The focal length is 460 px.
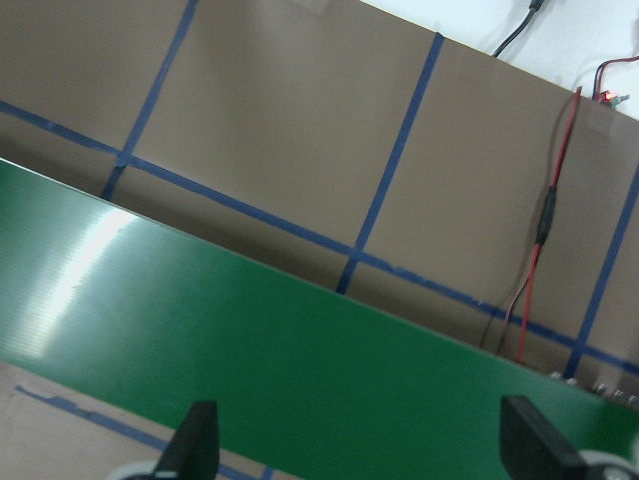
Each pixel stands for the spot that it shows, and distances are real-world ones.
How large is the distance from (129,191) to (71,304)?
0.123 m

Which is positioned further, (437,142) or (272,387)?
(437,142)

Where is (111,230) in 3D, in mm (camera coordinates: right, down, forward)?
(-173, -5, 372)

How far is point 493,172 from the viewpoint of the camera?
452 mm

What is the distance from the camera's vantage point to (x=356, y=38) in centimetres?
45.4

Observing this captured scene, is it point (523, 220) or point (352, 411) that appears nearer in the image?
point (352, 411)

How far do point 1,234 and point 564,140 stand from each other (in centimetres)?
51.3

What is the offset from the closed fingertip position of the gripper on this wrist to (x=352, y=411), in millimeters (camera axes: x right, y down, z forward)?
(11, 79, 209)

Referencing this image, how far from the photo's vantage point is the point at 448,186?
0.450 meters

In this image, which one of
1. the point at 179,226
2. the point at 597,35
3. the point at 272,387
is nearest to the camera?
the point at 272,387

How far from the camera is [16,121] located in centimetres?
44.2

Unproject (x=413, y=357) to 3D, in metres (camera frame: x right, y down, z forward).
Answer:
(0.071, 0.097, 0.372)

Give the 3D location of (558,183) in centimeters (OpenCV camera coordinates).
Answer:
(22.9, -5.2, 45.3)

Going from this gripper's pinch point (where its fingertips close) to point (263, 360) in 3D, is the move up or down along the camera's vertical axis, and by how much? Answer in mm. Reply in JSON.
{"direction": "down", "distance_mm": 39}

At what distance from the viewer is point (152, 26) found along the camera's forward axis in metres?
0.450

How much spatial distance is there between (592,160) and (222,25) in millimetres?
388

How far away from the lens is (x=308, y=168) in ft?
1.467

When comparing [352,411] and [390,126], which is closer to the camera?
[352,411]

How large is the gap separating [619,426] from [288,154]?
37.0 cm

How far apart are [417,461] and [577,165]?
1.039ft

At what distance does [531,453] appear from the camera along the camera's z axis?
4.85 inches

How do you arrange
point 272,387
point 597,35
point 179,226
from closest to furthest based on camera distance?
1. point 272,387
2. point 179,226
3. point 597,35

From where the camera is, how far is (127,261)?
1.217ft

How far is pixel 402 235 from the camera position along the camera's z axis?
17.57 inches

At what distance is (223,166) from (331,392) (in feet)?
0.759

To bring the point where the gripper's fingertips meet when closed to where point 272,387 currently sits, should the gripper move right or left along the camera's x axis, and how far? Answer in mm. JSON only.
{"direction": "left", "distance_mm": 53}

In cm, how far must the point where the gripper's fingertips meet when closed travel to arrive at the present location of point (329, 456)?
23.5
